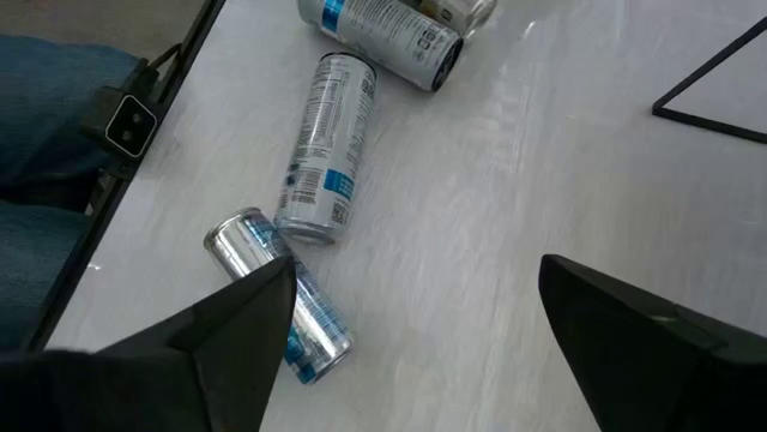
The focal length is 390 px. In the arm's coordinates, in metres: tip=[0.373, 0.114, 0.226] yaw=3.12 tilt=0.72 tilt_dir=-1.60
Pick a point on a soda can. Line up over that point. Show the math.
Soda can: at (243, 241)
Going straight down, the gripper lands at: (395, 333)
Gap right in the picture: about -0.112 m
Gap up in the picture: about 0.060 m
Picture right, in the arm's axes = (cos(yaw), sin(yaw)) = (cos(3.12), sin(3.12)) = (-1.000, 0.022)
Picture up, in the arm's axes = (-sin(yaw), cos(yaw)) = (-0.022, -1.000)
Move = gap right * picture right + gap up * picture up = -0.112 * (-1.000, 0.022) + 0.060 * (-0.022, -1.000) = (0.111, -0.062) m
New position = tip + move = (0.373, 0.114) + (0.111, -0.062) = (0.484, 0.052) m
Distance to move = sqrt(0.111^2 + (-0.062)^2) = 0.127 m
Lined up before moving (within 0.02 m)? 0.127 >= 0.02, so no
